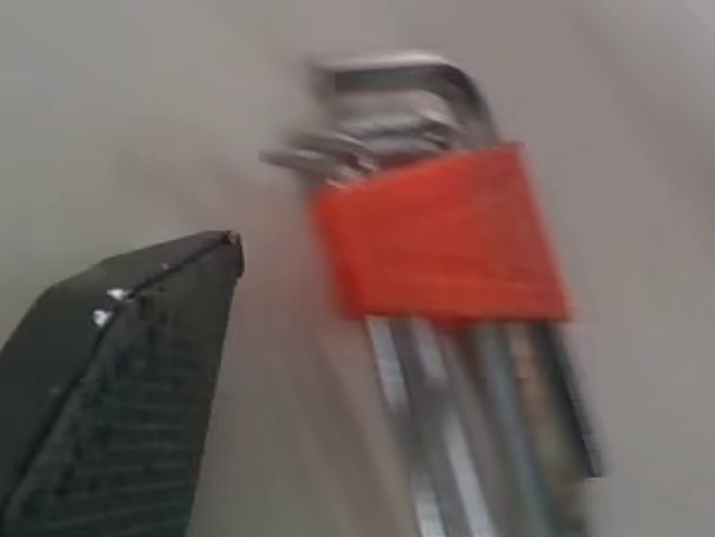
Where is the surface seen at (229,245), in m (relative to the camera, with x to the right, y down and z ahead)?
(-0.013, -0.003, 0.103)

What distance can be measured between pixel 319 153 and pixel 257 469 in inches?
1.69

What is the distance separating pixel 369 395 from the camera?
115 millimetres

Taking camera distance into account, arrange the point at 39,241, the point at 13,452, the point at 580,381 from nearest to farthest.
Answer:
the point at 13,452
the point at 39,241
the point at 580,381

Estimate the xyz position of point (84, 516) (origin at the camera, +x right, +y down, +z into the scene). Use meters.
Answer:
(-0.018, 0.017, 0.069)

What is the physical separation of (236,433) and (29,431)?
38mm

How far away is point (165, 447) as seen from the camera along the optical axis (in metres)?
0.082

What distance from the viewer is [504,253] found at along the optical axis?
0.383ft

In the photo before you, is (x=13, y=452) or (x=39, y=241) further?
(x=39, y=241)

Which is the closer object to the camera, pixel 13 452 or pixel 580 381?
pixel 13 452

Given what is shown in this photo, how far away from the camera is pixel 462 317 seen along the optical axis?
0.374 feet

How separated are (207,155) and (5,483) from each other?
58 mm

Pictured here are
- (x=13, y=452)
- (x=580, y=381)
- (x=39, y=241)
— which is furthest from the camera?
(x=580, y=381)

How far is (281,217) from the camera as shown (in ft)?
0.389

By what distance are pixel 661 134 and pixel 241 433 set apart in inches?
5.01

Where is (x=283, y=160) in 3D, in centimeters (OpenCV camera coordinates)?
(-0.9, -1.4, 12.1)

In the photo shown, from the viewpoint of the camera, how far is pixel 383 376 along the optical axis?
0.114 meters

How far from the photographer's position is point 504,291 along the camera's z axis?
11.6 centimetres

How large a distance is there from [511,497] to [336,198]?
44mm

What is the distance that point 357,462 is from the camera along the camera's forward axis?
0.364 feet

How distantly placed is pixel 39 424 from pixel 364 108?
0.077m

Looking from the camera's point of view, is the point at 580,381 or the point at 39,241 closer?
the point at 39,241

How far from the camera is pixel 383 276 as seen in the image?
0.350 feet
